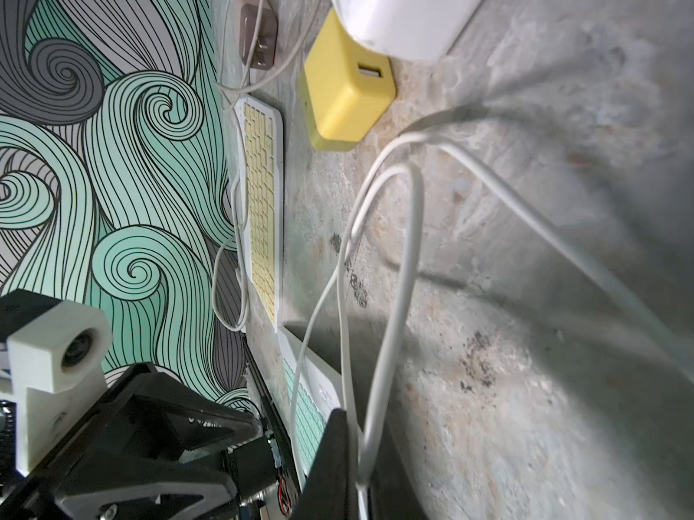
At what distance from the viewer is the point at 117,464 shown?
166mm

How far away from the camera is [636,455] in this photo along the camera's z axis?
0.238ft

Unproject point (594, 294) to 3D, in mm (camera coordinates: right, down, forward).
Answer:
(64, 8, 75)

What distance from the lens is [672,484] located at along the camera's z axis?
67mm

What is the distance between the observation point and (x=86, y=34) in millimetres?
493

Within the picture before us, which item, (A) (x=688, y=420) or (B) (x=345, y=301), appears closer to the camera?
(A) (x=688, y=420)

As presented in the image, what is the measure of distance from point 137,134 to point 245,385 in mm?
566

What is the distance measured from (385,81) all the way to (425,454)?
16.4 cm

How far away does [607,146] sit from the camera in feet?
0.222

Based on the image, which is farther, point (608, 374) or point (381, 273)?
point (381, 273)

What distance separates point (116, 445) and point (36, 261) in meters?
0.528

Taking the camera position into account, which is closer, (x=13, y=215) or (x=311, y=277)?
(x=311, y=277)

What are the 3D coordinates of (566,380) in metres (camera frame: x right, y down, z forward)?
(0.064, 0.033, 0.084)

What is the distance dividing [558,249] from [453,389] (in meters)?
0.069

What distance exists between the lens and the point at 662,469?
0.069 meters

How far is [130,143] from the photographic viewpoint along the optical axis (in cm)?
54.7

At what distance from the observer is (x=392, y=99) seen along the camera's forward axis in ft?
0.408
